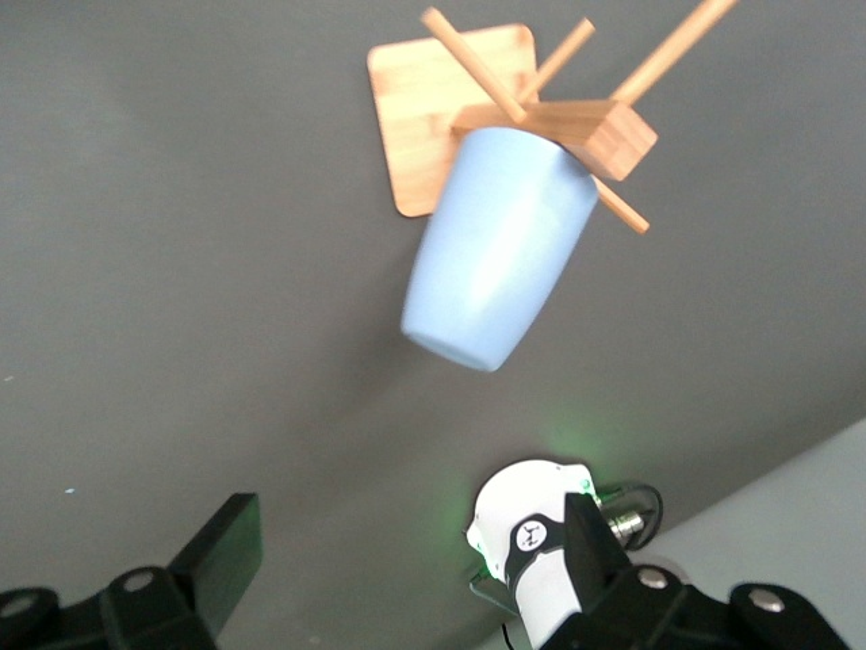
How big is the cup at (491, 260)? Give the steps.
True span ~ 11.1 cm
Edge pixels: (449, 358), (543, 139)
Span in the image = sqrt((543 - 449)**2 + (358 - 139)**2) = 238 px
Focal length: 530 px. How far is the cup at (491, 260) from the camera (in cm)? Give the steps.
Distance from the camera = focal length * true span / span in the image = 530 * 11.1 / 238 = 24.7 cm
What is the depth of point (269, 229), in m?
0.542
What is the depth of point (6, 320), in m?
0.535
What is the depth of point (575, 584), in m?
0.140
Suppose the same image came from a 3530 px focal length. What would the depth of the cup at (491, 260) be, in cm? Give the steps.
Distance from the camera = focal length * true span / span in the image = 3530 * 11.1 / 238 = 164.6 cm
